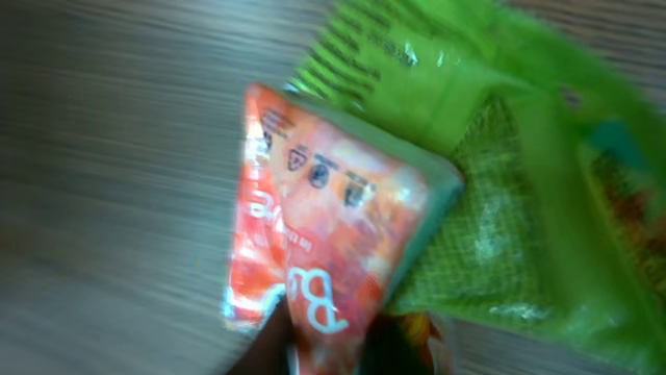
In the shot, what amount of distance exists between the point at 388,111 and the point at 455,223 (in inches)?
2.05

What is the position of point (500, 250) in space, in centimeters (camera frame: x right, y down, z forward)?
(6.8, 2.5, 13.7)

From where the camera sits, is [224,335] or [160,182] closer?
[160,182]

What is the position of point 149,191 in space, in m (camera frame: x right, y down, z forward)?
(-0.098, 0.002, 0.179)

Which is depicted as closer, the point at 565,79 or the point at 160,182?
the point at 565,79

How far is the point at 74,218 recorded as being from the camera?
0.647 feet

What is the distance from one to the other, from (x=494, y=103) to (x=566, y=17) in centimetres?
3.6

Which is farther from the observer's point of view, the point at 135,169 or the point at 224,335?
the point at 224,335

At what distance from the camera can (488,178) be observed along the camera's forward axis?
0.136 meters

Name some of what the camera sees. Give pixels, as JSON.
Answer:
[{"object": "packet", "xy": [324, 225]}]

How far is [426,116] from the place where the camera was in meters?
0.136

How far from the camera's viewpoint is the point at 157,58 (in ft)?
0.503

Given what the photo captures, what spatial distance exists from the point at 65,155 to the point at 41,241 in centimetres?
6.8

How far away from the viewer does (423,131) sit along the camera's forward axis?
0.451 feet

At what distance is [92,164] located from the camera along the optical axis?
18.1 centimetres

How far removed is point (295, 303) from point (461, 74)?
10.6 centimetres

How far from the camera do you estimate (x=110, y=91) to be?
16.4 centimetres

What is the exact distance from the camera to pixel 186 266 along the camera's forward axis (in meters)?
0.190
